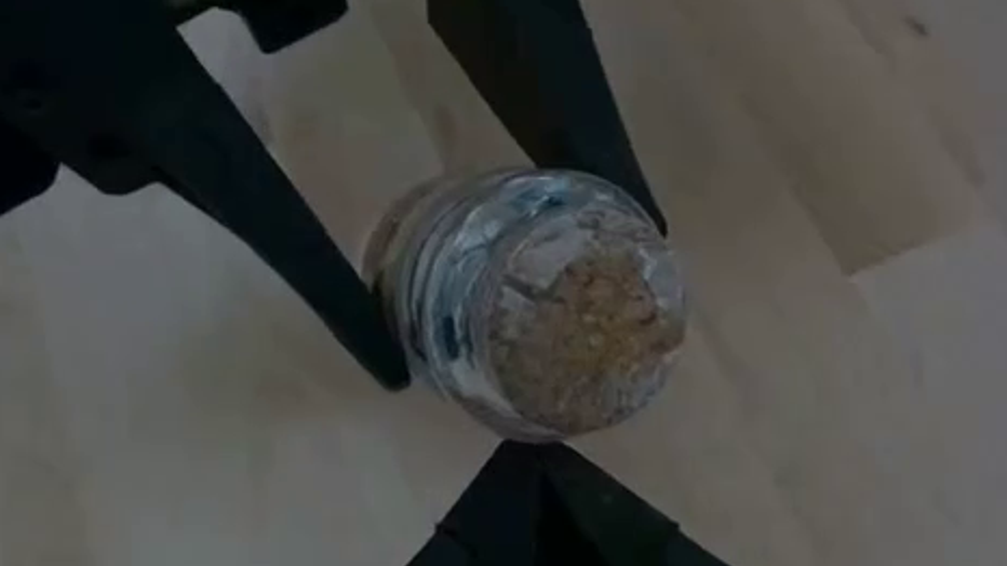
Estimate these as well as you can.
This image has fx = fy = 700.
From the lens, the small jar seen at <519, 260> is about 9.7 cm away.
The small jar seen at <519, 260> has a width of 4.4 cm.
